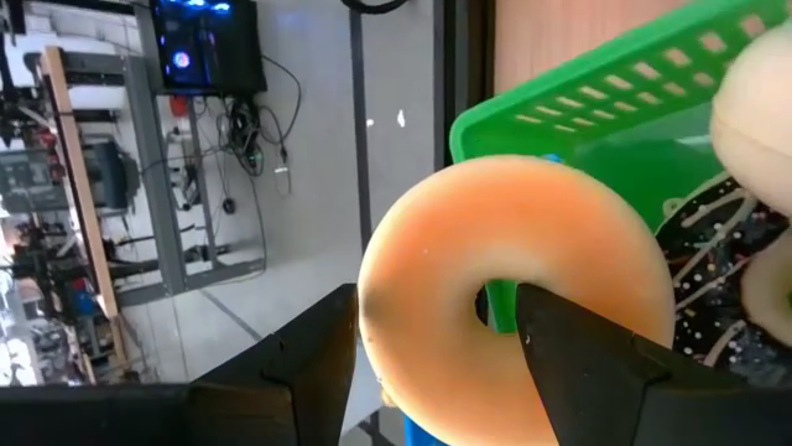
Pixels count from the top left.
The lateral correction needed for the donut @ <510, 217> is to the right.
